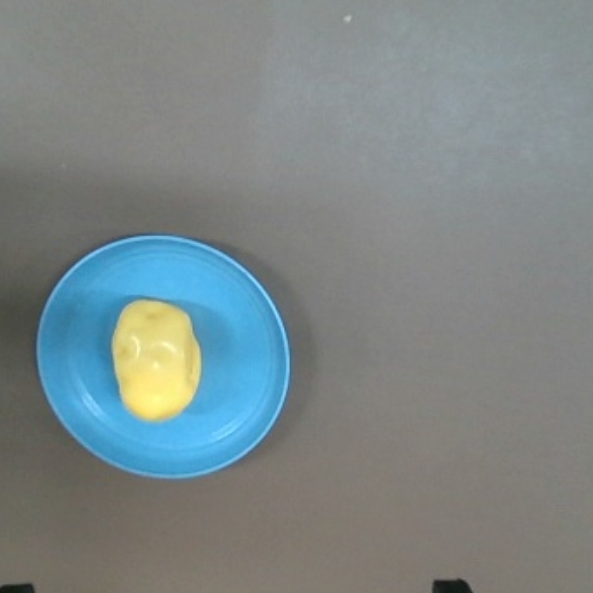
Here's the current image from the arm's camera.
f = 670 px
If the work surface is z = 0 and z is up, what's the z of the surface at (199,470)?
It's 2.0 cm up.
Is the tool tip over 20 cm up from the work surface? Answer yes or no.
yes
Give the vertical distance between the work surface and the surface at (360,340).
Its height is 0.0 cm.
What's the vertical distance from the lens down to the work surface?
It's 51.4 cm up.
